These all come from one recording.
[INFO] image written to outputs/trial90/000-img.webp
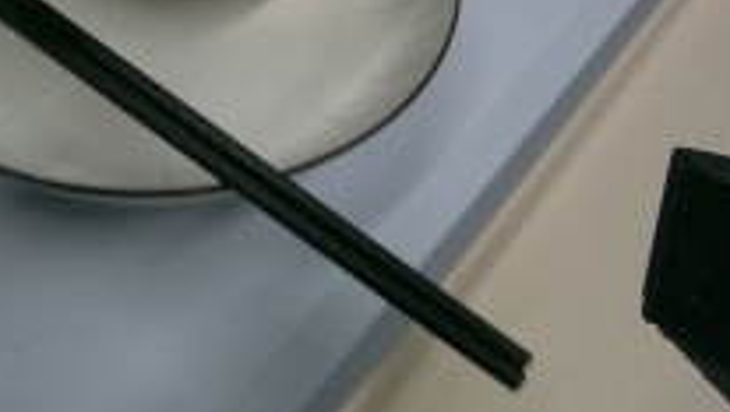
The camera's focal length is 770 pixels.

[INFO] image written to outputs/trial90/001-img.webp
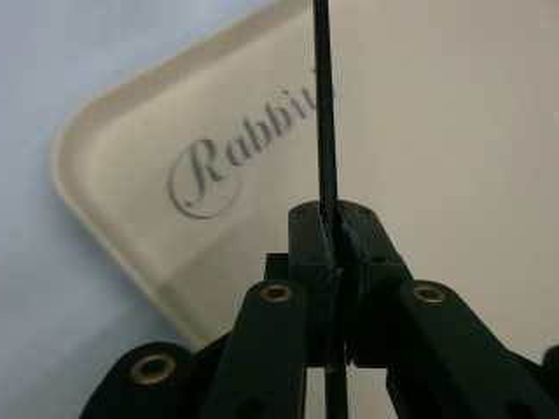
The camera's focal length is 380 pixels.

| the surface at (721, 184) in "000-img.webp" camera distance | 8.8 cm |
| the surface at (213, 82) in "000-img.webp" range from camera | 21.9 cm |
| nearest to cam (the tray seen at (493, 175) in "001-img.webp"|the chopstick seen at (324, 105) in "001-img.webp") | The chopstick |
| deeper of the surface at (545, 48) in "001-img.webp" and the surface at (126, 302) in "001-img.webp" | The surface at (545, 48) in "001-img.webp" |
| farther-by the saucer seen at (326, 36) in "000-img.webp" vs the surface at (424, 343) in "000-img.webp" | 4.0 cm |
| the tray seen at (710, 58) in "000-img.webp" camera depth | 27.3 cm |
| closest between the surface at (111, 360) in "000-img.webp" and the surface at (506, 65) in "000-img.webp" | The surface at (111, 360) in "000-img.webp" |
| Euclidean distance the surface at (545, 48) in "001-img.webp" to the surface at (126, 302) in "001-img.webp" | 27.4 cm |
